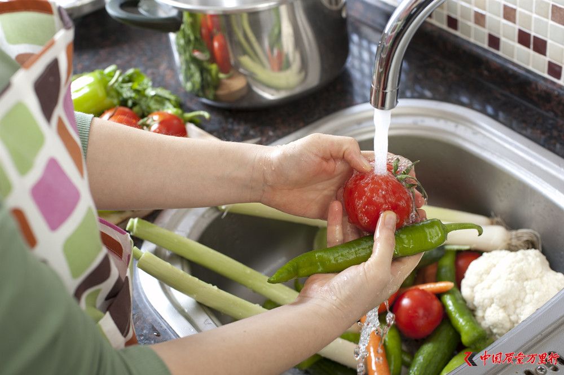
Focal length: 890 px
Measured across, the green onion located at x=226, y=300 comes to 2.0 centimeters.
The true length of the green chili pepper located at x=363, y=249, not its pixel size, is 20.5 centimeters.
A gripper closing on the red tomato located at x=377, y=199 needs an opening of about 6.9 centimeters.
Along the camera's viewing axis, the red tomato located at x=377, y=199 is 82.6 centimeters out.
